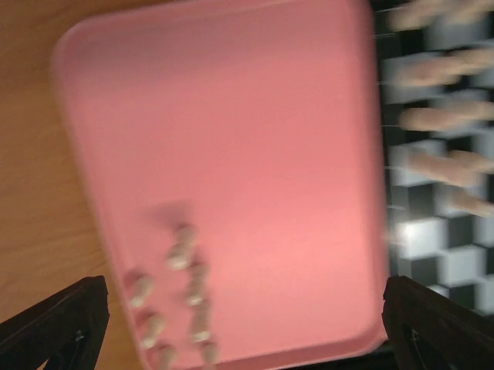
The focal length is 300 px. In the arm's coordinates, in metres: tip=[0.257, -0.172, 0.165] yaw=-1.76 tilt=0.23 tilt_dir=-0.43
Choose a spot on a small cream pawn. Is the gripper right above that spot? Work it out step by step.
Small cream pawn: at (155, 321)
Going straight down, the gripper lands at: (236, 189)
Offset right in the image ≈ -0.073 m
Offset up in the image ≈ -0.120 m
Image right, in the arm's axes = (cos(yaw), sin(yaw)) = (cos(-1.76), sin(-1.76)) = (-0.188, -0.982)
Image up, in the arm's axes = (-sin(yaw), cos(yaw)) = (0.982, -0.188)
Move = offset right × image right + offset up × image up = -0.073 × (-0.188, -0.982) + (-0.120) × (0.982, -0.188) = (-0.104, 0.094) m
New position = tip + move = (0.257, -0.172) + (-0.104, 0.094) = (0.153, -0.078) m
Distance to move = √((-0.104)² + 0.094²) = 0.140 m
Lined up (within 0.02 m)? 0.140 ≥ 0.02, so no
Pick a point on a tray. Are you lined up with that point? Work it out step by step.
Tray: at (224, 116)
Going straight down, the gripper lands at: (236, 189)
Offset right in the image ≈ -0.008 m
Offset up in the image ≈ 0.059 m
Image right, in the arm's axes = (cos(yaw), sin(yaw)) = (cos(-1.76), sin(-1.76)) = (-0.188, -0.982)
Image up, in the arm's axes = (-sin(yaw), cos(yaw)) = (0.982, -0.188)
Move = offset right × image right + offset up × image up = -0.008 × (-0.188, -0.982) + 0.059 × (0.982, -0.188) = (0.059, -0.003) m
New position = tip + move = (0.257, -0.172) + (0.059, -0.003) = (0.316, -0.175) m
Distance to move = √(0.059² + (-0.003)²) = 0.059 m
Lined up (within 0.02 m)? 0.059 ≥ 0.02, so no
